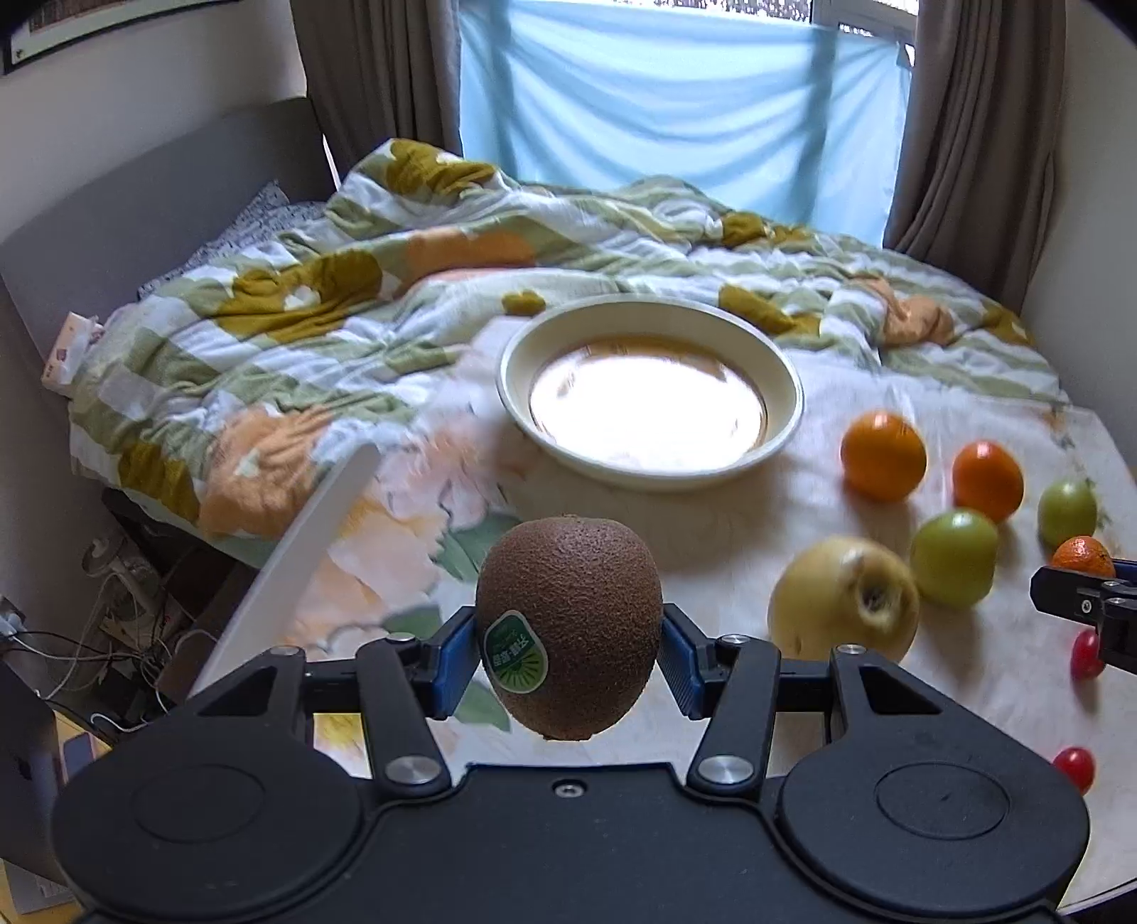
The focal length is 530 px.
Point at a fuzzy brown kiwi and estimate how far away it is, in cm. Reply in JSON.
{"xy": [582, 578], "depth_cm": 12.0}
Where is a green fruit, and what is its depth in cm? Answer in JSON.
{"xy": [953, 556], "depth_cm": 22.0}
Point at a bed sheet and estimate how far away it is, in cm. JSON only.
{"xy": [404, 559], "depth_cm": 27.3}
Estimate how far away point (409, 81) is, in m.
1.073
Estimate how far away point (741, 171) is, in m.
1.255
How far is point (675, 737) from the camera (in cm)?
20.8
